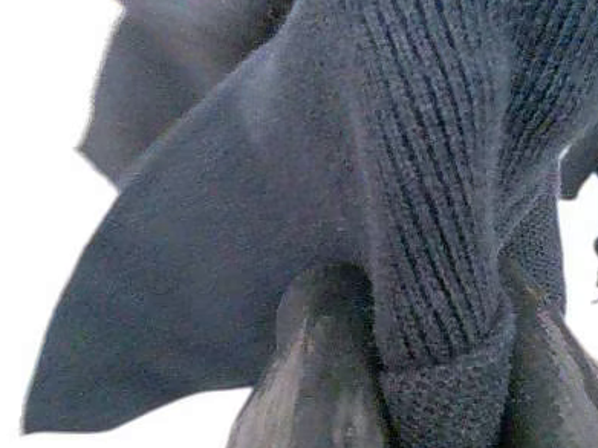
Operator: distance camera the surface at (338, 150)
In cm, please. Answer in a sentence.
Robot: Looking through the camera, the surface at (338, 150) is about 7.2 cm away.
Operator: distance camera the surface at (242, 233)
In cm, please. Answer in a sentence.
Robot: Looking through the camera, the surface at (242, 233) is about 10.7 cm away.
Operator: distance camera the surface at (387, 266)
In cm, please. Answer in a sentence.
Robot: Looking through the camera, the surface at (387, 266) is about 6.1 cm away.
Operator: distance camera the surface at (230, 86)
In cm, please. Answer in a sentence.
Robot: Looking through the camera, the surface at (230, 86) is about 9.4 cm away.
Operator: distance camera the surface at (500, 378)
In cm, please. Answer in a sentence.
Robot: Looking through the camera, the surface at (500, 378) is about 6.1 cm away.
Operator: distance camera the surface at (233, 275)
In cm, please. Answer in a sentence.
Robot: Looking through the camera, the surface at (233, 275) is about 11.3 cm away.
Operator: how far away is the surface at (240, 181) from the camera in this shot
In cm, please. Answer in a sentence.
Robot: The depth of the surface at (240, 181) is 10.1 cm.
